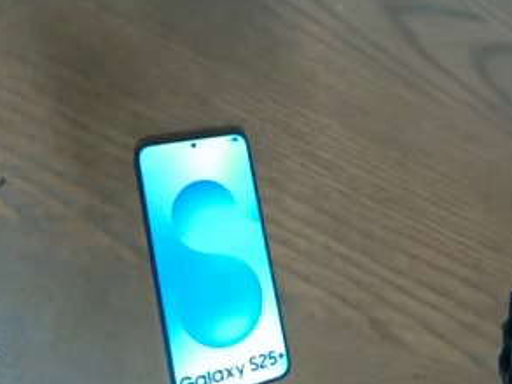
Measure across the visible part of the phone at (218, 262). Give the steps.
Real size: about 7.4 cm
Endpoints: (154, 274), (269, 254)
Apparent size = sqrt((269 - 154)^2 + (274 - 254)^2) = 117 px
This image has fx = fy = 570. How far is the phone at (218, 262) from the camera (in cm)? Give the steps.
Depth = focal length * real size / apparent size = 570 * 7.4 / 117 = 36.1 cm
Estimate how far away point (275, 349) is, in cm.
35.2
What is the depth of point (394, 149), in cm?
43.0
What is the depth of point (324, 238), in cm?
39.1
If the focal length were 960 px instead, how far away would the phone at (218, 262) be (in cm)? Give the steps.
Depth = focal length * real size / apparent size = 960 * 7.4 / 117 = 60.7 cm
